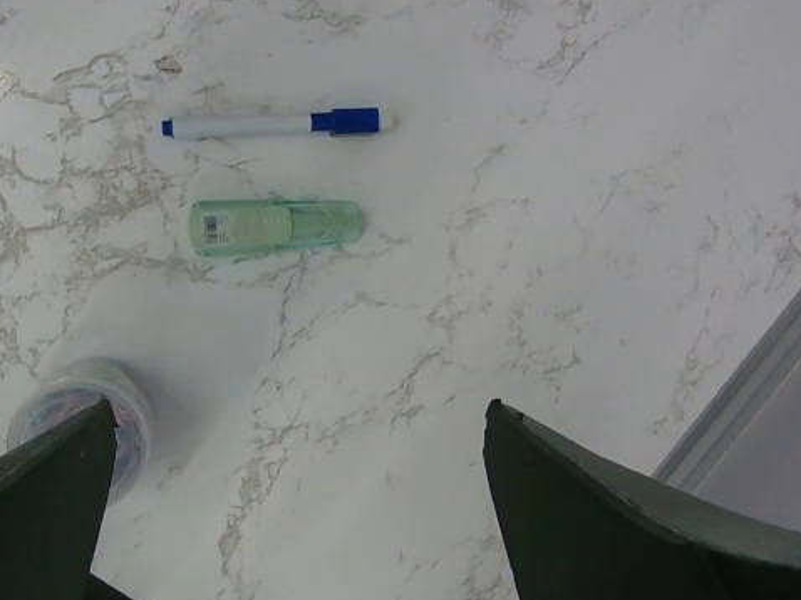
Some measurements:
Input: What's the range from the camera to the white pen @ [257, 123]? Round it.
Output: Somewhere near 32 cm.
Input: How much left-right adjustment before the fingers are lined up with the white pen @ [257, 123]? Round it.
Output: From here, 2 cm left.
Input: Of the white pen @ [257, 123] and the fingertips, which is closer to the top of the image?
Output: The white pen @ [257, 123] is closer to the top edge than the fingertips.
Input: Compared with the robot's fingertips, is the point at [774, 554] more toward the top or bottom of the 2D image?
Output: The point at [774, 554] is closer to the bottom edge than the robot's fingertips.
